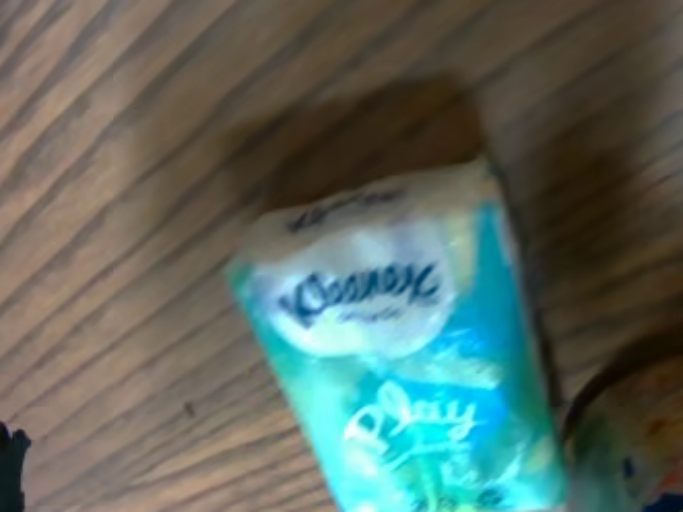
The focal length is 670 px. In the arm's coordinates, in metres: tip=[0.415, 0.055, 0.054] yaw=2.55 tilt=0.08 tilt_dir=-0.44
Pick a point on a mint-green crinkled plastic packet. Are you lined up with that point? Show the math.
Mint-green crinkled plastic packet: pixel (374, 271)
Spot straight below the gripper: (386, 328)
Error right in the image ≈ -0.003 m
Error up in the image ≈ 0.011 m
Image right, in the arm's axes = (cos(yaw), sin(yaw)) = (cos(2.55), sin(2.55)) = (-0.830, 0.558)
Image up, in the arm's axes = (-sin(yaw), cos(yaw)) = (-0.558, -0.830)
Move = error right · image right + error up · image up = -0.003 · (-0.830, 0.558) + 0.011 · (-0.558, -0.830) = (-0.004, -0.011) m
New position = tip + move = (0.415, 0.055) + (-0.004, -0.011) = (0.411, 0.044) m
Length of the move = √((-0.004)² + (-0.011)²) = 0.012 m
Lined up (within 0.02 m)? 0.012 < 0.02, so yes
